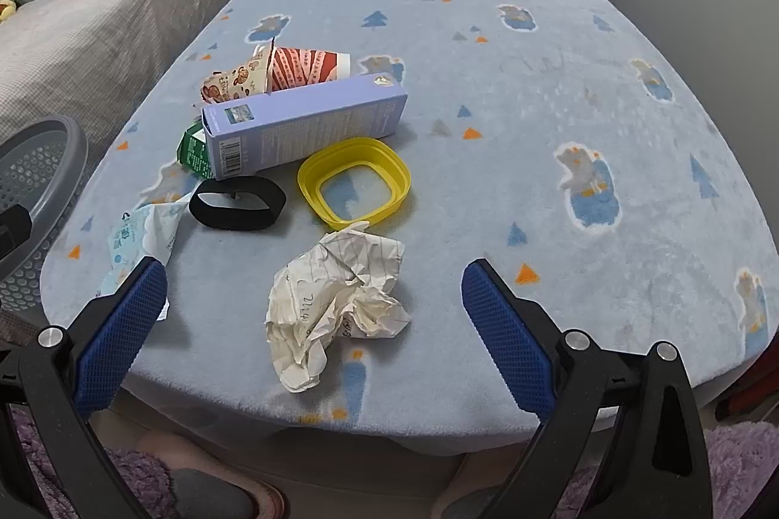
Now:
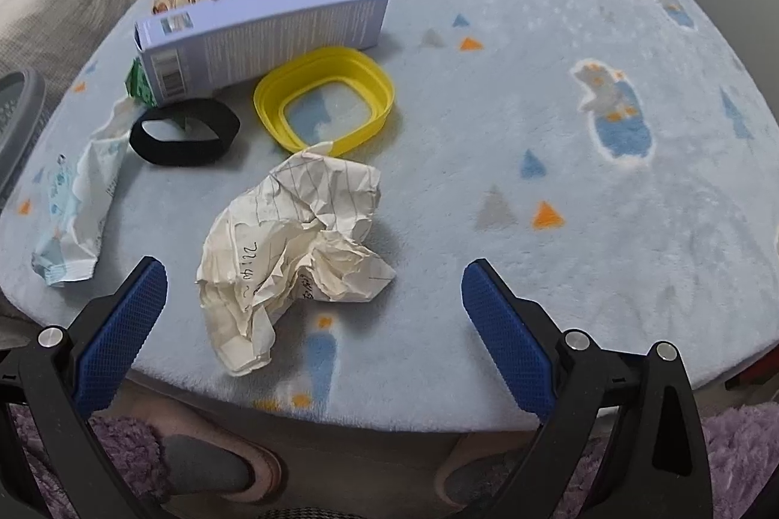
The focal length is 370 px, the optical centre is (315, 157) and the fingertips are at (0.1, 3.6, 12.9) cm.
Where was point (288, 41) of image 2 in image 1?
[326, 132]
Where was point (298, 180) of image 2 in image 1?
[343, 249]
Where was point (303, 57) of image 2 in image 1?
[336, 144]
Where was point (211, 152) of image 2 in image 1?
[262, 221]
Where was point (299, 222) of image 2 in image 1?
[343, 279]
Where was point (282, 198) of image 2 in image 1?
[330, 262]
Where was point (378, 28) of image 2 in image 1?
[396, 120]
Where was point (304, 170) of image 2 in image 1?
[348, 242]
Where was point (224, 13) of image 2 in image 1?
[276, 107]
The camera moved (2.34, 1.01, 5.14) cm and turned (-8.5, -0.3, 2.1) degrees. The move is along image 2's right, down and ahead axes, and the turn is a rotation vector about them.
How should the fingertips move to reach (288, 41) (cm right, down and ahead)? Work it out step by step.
Same point in image 1: (326, 132)
Lens distortion: small
Without the rotation = (326, 132) rotated by (8.5, 0.3, -2.1) degrees = (326, 75)
Parallax in x = 326 - 288 = 38 px
Pixels from centre = 326 - 315 = 11 px
Depth = (focal length * move right - pixels from centre * move ahead) / parallax = (370 * 2.34 - 11 * 5.14) / 38 = (865.8 - 56.54) / 38 = 809.26 / 38 = 21.3 cm
Right of the camera ≈ -1.6 cm
Down from the camera ≈ -6.9 cm
Offset = (right, down, depth) - fingertips = (-1.6, -6.9, 21.3) - (0.1, 3.6, 12.9) = (-1.7, -10.5, 8.4) cm
Is that point where the fingertips would close? no
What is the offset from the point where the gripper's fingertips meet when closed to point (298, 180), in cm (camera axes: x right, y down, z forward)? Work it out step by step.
Same point in image 1: (343, 249)
Lens distortion: small
Without the rotation = (343, 249) rotated by (8.5, 0.3, -2.1) degrees = (347, 191)
Parallax in x = 347 - 298 = 49 px
Pixels from centre = 347 - 315 = 32 px
Depth = (focal length * move right - pixels from centre * move ahead) / parallax = (370 * 2.34 - 32 * 5.14) / 49 = (865.8 - 164.48) / 49 = 701.32 / 49 = 14.3 cm
Right of the camera = (x - centre x) * depth / focal length = (298 - 315) * 14.3 / 370 = -0.7 cm
Down from the camera = (y - centre y) * depth / focal length = (180 - 157) * 14.3 / 370 = 0.9 cm
Offset = (right, down, depth) - fingertips = (-0.7, 0.9, 14.3) - (0.1, 3.6, 12.9) = (-0.8, -2.7, 1.4) cm
Is that point where the fingertips would close? no
